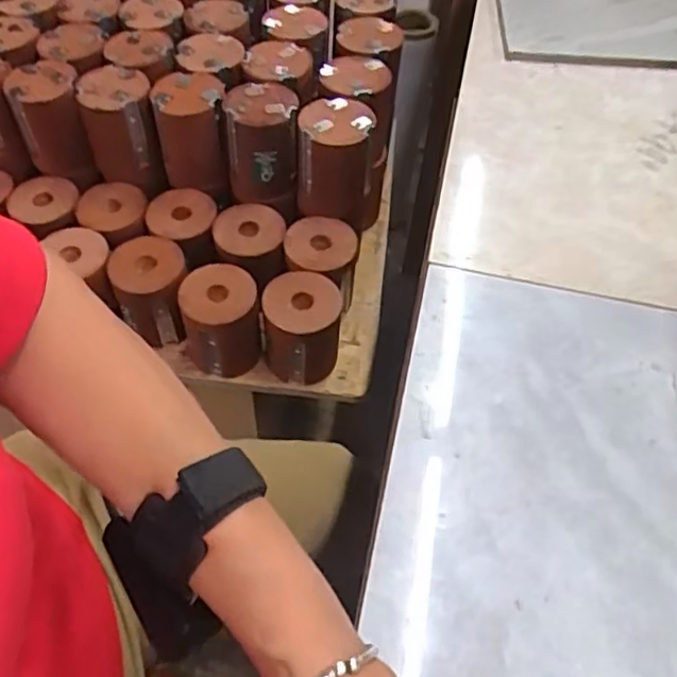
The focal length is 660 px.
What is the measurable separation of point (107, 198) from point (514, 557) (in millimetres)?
586

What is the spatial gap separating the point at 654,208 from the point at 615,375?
168mm

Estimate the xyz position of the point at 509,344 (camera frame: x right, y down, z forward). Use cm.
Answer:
(11.2, 0.4, 43.9)

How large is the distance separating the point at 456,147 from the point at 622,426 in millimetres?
277

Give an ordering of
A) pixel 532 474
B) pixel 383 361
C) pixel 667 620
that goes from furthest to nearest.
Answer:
1. pixel 383 361
2. pixel 532 474
3. pixel 667 620

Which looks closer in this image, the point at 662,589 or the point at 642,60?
the point at 662,589

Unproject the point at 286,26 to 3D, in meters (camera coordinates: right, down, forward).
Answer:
(-0.062, -0.368, 0.767)

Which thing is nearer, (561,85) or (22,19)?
(561,85)

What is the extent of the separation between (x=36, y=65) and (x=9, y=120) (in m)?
0.07

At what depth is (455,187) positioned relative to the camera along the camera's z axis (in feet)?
1.75

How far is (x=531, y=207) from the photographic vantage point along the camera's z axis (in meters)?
0.52

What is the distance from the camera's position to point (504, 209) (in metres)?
0.51

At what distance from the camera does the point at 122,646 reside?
380 millimetres

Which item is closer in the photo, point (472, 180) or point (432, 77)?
point (472, 180)

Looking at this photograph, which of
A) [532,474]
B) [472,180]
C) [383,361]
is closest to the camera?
[532,474]

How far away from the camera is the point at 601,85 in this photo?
2.025 feet

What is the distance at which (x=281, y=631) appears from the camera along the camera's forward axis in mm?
256

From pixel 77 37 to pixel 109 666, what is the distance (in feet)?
2.21

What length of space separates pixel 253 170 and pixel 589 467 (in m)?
0.48

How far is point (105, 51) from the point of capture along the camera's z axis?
74.2cm

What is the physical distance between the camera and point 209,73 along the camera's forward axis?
715 mm

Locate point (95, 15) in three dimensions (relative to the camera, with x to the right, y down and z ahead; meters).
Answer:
(-0.298, -0.396, 0.784)

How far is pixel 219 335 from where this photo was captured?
0.66 metres
